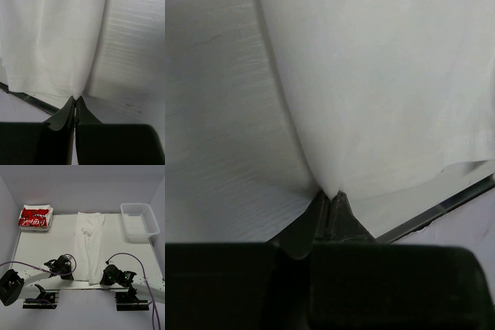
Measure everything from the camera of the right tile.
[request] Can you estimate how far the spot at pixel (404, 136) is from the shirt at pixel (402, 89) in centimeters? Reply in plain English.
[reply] Around 2.9 cm.
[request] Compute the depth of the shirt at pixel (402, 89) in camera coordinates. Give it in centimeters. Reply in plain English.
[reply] 13.1 cm from the camera.
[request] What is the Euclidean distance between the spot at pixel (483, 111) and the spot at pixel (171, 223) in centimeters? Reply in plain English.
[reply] About 18.3 cm apart.
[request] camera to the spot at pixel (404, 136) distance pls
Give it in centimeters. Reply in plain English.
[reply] It's about 15.0 cm away.
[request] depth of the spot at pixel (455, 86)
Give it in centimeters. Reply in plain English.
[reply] I'd say 14.7 cm.
